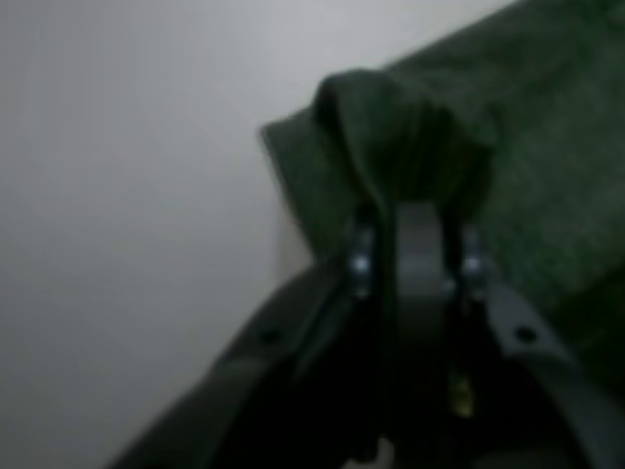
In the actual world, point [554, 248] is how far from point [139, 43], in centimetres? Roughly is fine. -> 14 cm
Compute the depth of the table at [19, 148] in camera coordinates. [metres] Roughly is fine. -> 0.22 m
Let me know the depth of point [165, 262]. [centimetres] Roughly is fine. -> 21 cm
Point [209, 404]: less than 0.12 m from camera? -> yes
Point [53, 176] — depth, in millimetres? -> 218 mm
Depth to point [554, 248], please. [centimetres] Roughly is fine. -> 13 cm
